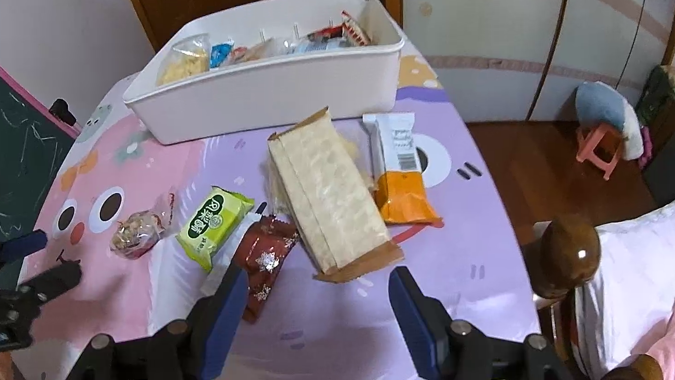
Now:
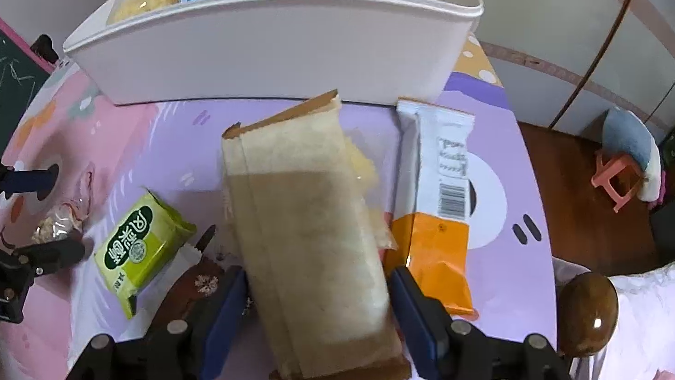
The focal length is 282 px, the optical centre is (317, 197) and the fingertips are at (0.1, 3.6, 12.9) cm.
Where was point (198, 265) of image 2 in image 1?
[259, 221]
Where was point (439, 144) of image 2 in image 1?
[392, 133]
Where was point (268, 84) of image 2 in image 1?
[281, 115]
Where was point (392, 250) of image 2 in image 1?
[378, 191]
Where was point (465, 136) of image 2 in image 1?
[410, 125]
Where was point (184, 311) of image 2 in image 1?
[254, 250]
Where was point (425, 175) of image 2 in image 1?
[387, 152]
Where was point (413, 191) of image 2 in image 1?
[382, 161]
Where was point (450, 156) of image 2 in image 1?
[401, 138]
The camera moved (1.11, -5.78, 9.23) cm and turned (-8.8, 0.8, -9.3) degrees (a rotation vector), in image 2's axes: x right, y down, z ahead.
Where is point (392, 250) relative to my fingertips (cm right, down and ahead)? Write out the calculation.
Match in image 1: (378, 191)
Lens distortion: small
With the camera's turn undone = (378, 191) rotated by (8.8, -0.8, 9.3) degrees = (378, 157)
Parallax in y = 157 - 250 = -93 px
Pixels from centre = 157 - 197 = -40 px
Depth = (focal length * move down - pixels from centre * move ahead) / parallax = (282 * (-5.78) - (-40) * 9.23) / (-93) = (-1629.96 - (-369.2)) / (-93) = -1260.76 / (-93) = 13.6 cm
Right of the camera = (x - centre x) * depth / focal length = (392 - 317) * 13.6 / 282 = 3.6 cm
Down from the camera = (y - centre y) * depth / focal length = (250 - 197) * 13.6 / 282 = 2.6 cm
Offset = (right, down, depth) - fingertips = (3.6, 2.6, 13.6) - (0.1, 3.6, 12.9) = (3.5, -1.0, 0.7) cm
Would closing now pinch that exact spot? maybe
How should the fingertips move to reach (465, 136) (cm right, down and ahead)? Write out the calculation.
Match in image 1: (410, 125)
Lens distortion: significant, but it mostly cancels in the depth
With the camera's turn undone = (410, 125) rotated by (8.8, -0.8, 9.3) degrees = (425, 94)
Parallax in y = 94 - 136 = -42 px
Pixels from centre = 94 - 197 = -103 px
Depth = (focal length * move down - pixels from centre * move ahead) / parallax = (282 * (-5.78) - (-103) * 9.23) / (-42) = (-1629.96 - (-950.69)) / (-42) = -679.27 / (-42) = 16.2 cm
Right of the camera: about 9.6 cm
Down from the camera: about -4.0 cm
Offset = (right, down, depth) - fingertips = (9.6, -4.0, 16.2) - (0.1, 3.6, 12.9) = (9.5, -7.6, 3.3) cm
Would closing now pinch that exact spot? no
